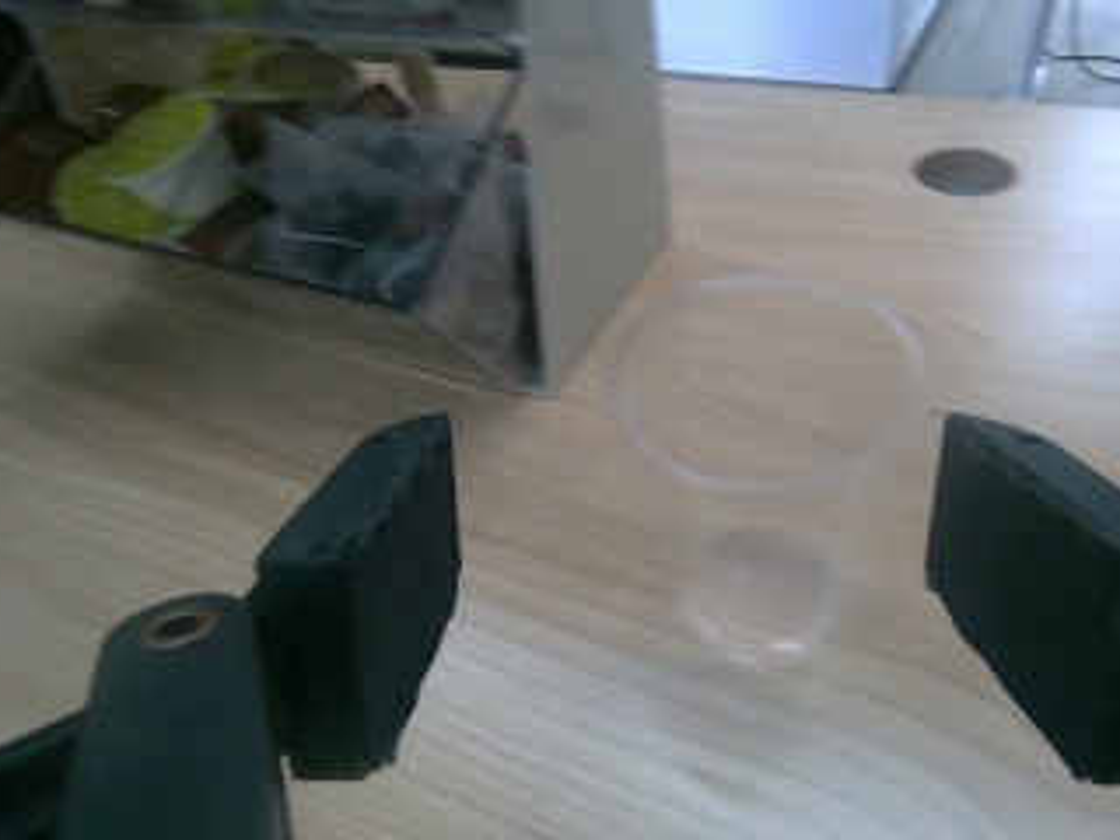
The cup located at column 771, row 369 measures 5.7 centimeters across.
